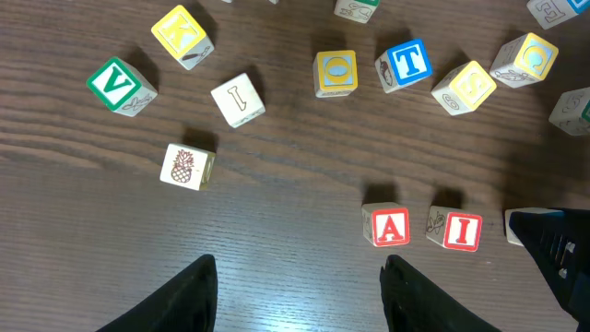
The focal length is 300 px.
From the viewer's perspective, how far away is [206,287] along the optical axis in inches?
3.32

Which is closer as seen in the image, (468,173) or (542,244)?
(542,244)

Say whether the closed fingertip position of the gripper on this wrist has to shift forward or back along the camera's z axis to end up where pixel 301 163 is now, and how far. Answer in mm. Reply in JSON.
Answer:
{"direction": "forward", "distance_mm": 165}

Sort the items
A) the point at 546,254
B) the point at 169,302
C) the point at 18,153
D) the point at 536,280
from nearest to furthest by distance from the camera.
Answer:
1. the point at 169,302
2. the point at 546,254
3. the point at 18,153
4. the point at 536,280

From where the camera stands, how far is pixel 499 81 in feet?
0.882

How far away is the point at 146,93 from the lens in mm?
233

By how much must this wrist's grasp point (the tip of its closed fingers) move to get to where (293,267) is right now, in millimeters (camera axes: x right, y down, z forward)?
(-2, 56, 169)

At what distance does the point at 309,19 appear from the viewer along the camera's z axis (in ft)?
0.839

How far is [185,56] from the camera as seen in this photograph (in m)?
0.225

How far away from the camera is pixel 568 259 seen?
0.657ft

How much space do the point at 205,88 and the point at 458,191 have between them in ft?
0.794

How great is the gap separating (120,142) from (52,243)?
0.339ft

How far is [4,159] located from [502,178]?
432 mm

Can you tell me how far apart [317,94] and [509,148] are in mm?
184

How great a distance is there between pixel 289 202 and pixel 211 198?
0.221 feet

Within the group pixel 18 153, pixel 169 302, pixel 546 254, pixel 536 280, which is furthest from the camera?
pixel 536 280

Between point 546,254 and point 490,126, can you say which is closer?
point 546,254

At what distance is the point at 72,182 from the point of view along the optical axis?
24.9 cm

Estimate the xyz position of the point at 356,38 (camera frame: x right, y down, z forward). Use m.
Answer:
(0.051, -0.111, 0.259)

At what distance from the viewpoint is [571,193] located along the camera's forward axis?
27.8 centimetres

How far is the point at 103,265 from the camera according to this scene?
253mm

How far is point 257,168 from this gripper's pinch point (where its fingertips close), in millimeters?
169

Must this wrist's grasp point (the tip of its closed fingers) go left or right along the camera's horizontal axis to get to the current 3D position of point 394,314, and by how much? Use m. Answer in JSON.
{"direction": "right", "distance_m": 0.028}

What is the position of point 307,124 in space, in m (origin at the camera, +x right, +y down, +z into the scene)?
(0.009, -0.036, 0.259)

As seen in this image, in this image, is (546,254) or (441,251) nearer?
(546,254)

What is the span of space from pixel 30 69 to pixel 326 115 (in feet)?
0.811

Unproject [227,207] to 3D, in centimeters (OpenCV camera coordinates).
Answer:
(-6.0, 3.5, 25.8)
